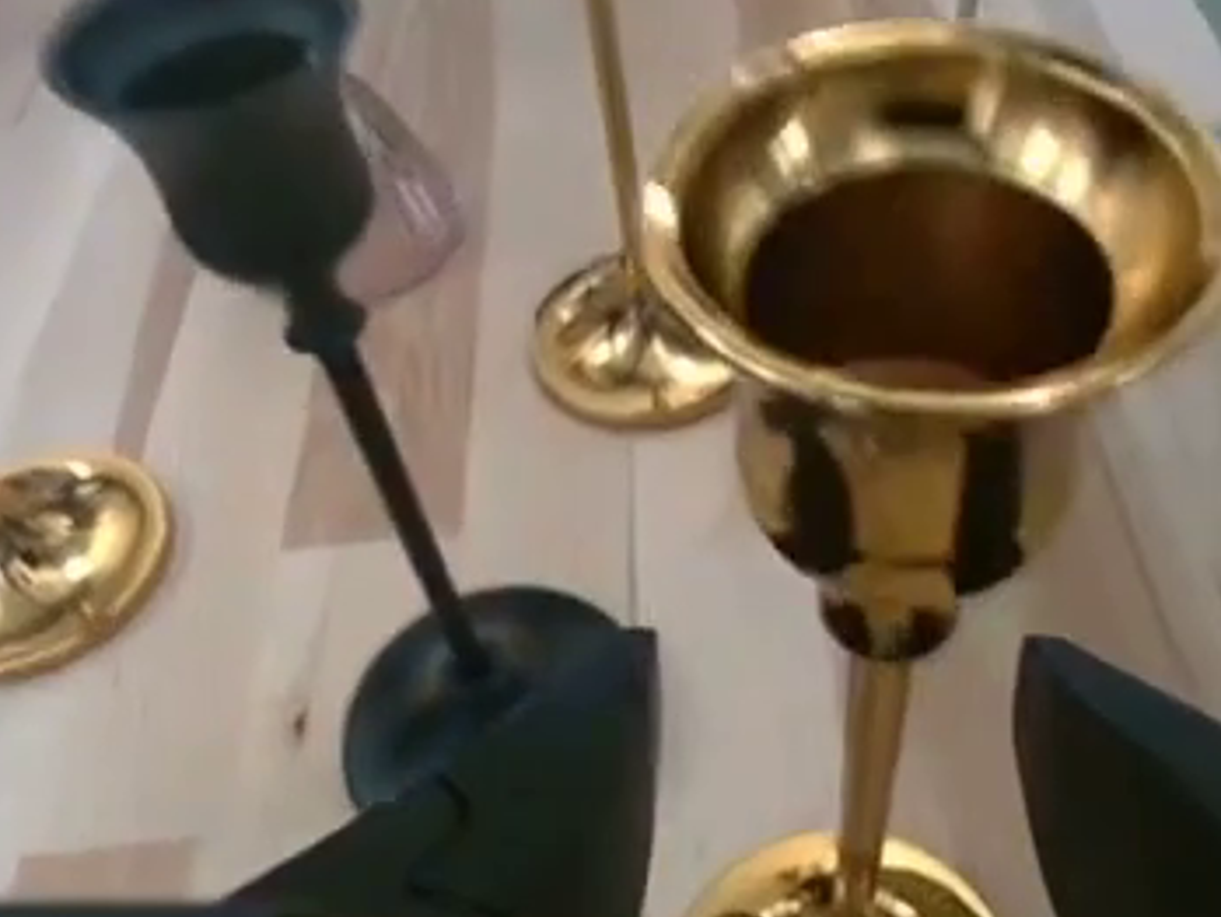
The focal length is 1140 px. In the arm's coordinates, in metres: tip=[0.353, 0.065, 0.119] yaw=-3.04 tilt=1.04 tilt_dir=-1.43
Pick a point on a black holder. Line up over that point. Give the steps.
Black holder: pixel (197, 54)
Going straight down, the gripper lands at: (845, 681)
Error right in the picture ≈ -0.068 m
Error up in the picture ≈ 0.062 m
Picture right, in the arm's axes = (cos(yaw), sin(yaw)) = (cos(-3.04), sin(-3.04)) = (-0.995, -0.101)
Picture up, in the arm's axes = (-sin(yaw), cos(yaw)) = (0.101, -0.995)
Move = error right * picture right + error up * picture up = -0.068 * (-0.995, -0.101) + 0.062 * (0.101, -0.995) = (0.074, -0.055) m
Target = tip + move = (0.353, 0.065) + (0.074, -0.055) = (0.427, 0.010) m
Distance to move = sqrt(0.074^2 + (-0.055)^2) = 0.092 m
Lined up to begin with (within 0.02 m)? 0.092 >= 0.02, so no
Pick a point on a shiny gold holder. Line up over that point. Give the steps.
Shiny gold holder: pixel (26, 572)
Going straight down, the gripper lands at: (845, 681)
Error right in the picture ≈ -0.190 m
Error up in the picture ≈ 0.102 m
Picture right, in the arm's axes = (cos(yaw), sin(yaw)) = (cos(-3.04), sin(-3.04)) = (-0.995, -0.101)
Picture up, in the arm's axes = (-sin(yaw), cos(yaw)) = (0.101, -0.995)
Move = error right * picture right + error up * picture up = -0.190 * (-0.995, -0.101) + 0.102 * (0.101, -0.995) = (0.199, -0.082) m
Target = tip + move = (0.353, 0.065) + (0.199, -0.082) = (0.552, -0.017) m
Distance to move = sqrt(0.199^2 + (-0.082)^2) = 0.215 m
Lined up to begin with (within 0.02 m)? 0.215 >= 0.02, so no
